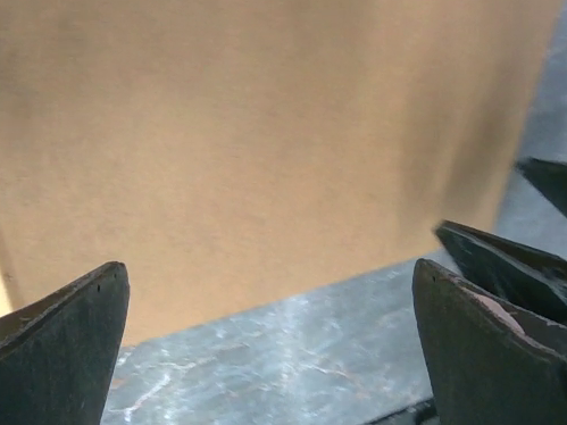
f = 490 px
**Find the distance between the surface at column 318, row 261 and the camera. Give it in inches. Number only.**
11.5

**Estimate the distance from the camera to the surface at column 323, row 128. Give it in inches. Number only.**
9.7

**For this image, is the surface at column 461, row 407 less than 3 inches away from the camera?**
no

